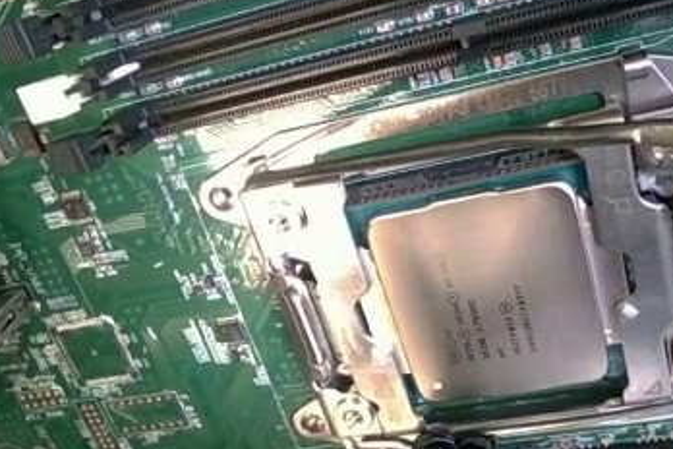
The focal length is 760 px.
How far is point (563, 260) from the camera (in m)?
0.136
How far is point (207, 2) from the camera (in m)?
0.131
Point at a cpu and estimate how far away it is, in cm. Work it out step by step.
Location: (480, 289)
Edges: (392, 316), (593, 275)
Span in pixels = √((593 - 392)² + (316 - 275)²) = 205 px
Physical span ≈ 3.8 cm
Depth = focal length × physical span / span in pixels = 760 × 3.8 / 205 = 14.1 cm
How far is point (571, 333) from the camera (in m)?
0.143
